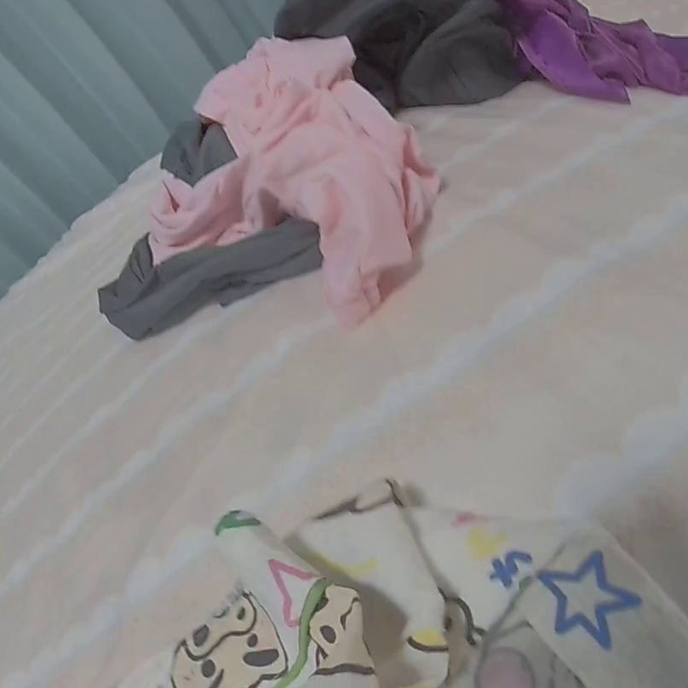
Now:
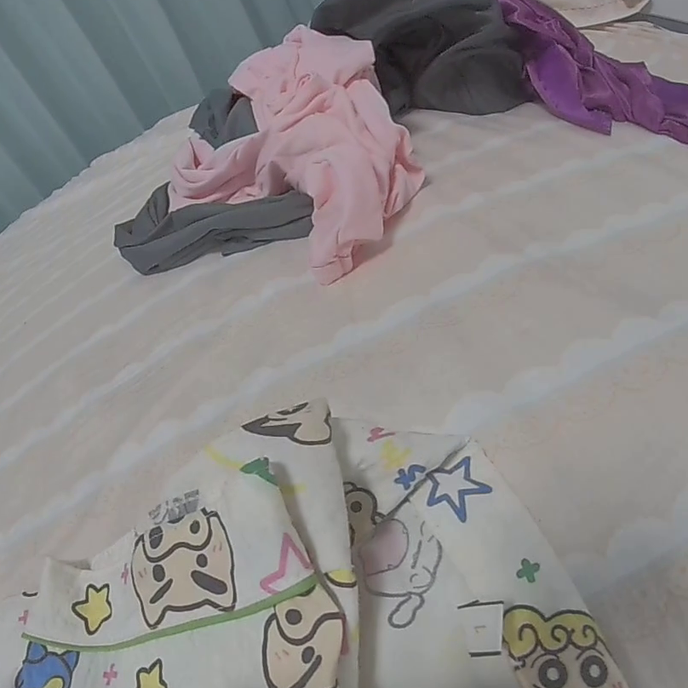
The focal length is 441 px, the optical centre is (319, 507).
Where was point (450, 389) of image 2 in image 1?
[551, 454]
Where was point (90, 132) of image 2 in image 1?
[66, 195]
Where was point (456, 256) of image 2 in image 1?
[509, 270]
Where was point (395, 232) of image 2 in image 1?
[422, 249]
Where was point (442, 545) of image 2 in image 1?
[582, 682]
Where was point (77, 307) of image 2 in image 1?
[71, 387]
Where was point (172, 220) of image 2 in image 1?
[158, 275]
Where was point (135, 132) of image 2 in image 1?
[111, 187]
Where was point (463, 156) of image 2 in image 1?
[475, 150]
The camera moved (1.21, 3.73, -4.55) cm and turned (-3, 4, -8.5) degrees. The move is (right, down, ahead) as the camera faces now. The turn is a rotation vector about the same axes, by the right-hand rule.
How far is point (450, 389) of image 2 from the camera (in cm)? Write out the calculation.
In image 1: (551, 454)
Lens distortion: too large to triangulate
Depth by eye ≈ 18.3 cm
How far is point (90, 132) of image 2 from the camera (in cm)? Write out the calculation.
In image 1: (66, 195)
Lens distortion: too large to triangulate
Depth by eye ≈ 94.8 cm
